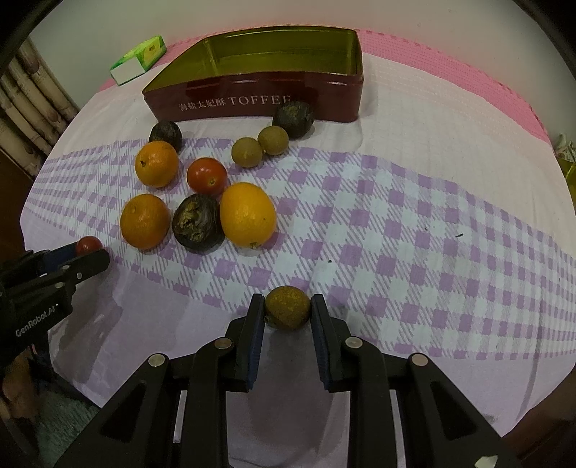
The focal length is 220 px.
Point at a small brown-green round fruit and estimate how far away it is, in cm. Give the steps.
Location: (287, 307)
Edge pixels: (287, 285), (287, 331)
Apparent span = 331 − 285 = 46 px
Actual span ≈ 2.5 cm
Distance = focal length × actual span ÷ apparent span = 220 × 2.5 ÷ 46 = 12.0 cm
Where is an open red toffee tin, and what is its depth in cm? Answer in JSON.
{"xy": [259, 98], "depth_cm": 16.4}
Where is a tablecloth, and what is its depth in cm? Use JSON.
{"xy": [413, 223], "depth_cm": 14.0}
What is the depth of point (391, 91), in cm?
19.2
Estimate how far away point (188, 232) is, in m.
0.13
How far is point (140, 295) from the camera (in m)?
0.14
